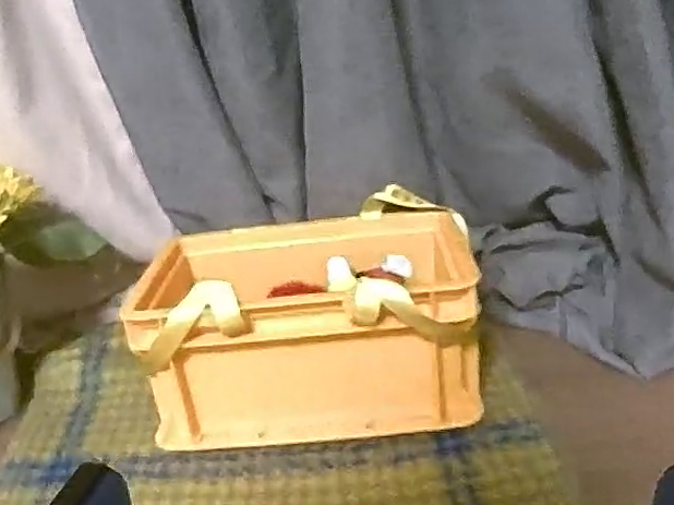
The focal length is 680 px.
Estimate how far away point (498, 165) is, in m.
0.706
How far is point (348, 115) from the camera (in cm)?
65.5
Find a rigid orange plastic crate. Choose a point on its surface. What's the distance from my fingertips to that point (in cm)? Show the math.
Where the fingertips would meet: pixel (395, 459), depth: about 12.9 cm
Rigid orange plastic crate: pixel (370, 357), depth: about 54.8 cm
Ahead = object depth - fingertip depth = 54.8 - 12.9 = 41.9 cm
Right of the fingertips: about -1.7 cm
Down from the fingertips: about 3.2 cm
Distance = sqrt(ahead^2 + right^2 + down^2) = sqrt(41.9^2 + (-1.7)^2 + 3.2^2) = 42.1 cm
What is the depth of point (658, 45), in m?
0.498
